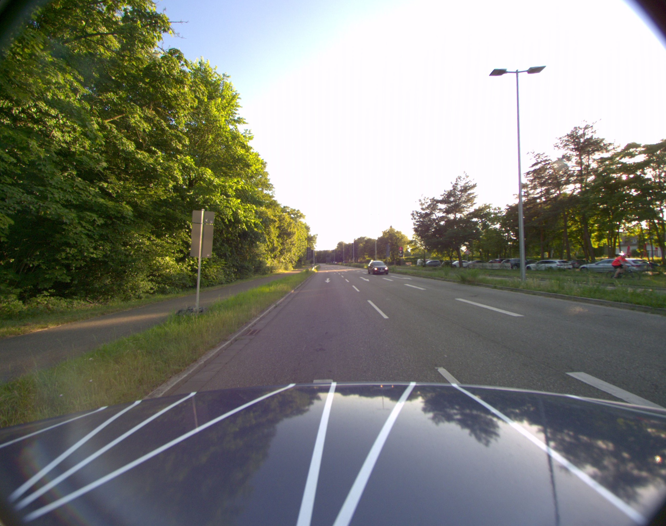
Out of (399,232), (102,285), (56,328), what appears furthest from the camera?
(399,232)

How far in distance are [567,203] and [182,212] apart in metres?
48.0

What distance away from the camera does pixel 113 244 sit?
8.38m

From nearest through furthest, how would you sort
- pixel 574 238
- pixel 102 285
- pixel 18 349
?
pixel 18 349 → pixel 102 285 → pixel 574 238

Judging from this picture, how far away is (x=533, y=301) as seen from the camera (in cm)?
850

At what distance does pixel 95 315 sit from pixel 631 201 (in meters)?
46.7

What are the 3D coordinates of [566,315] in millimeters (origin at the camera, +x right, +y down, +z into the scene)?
(6348, 1362, 6395)

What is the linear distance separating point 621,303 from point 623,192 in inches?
1511

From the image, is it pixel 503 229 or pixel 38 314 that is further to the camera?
pixel 503 229

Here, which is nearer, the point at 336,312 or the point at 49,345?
the point at 49,345

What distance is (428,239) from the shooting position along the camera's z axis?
40497mm

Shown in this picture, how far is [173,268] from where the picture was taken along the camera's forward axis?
11110mm

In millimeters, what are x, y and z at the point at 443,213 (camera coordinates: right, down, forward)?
(17826, -8540, 38357)

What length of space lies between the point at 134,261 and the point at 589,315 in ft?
49.2

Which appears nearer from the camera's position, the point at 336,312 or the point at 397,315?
the point at 397,315

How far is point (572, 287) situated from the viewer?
336 inches

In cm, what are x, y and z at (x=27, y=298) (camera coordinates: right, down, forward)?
(-955, 102, 727)

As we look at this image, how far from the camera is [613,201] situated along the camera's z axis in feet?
92.8

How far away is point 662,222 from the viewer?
30.3 metres

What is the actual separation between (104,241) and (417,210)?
37616mm

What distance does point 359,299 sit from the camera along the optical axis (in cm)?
1022

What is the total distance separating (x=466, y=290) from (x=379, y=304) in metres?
5.89

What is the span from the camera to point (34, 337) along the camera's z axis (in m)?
5.09
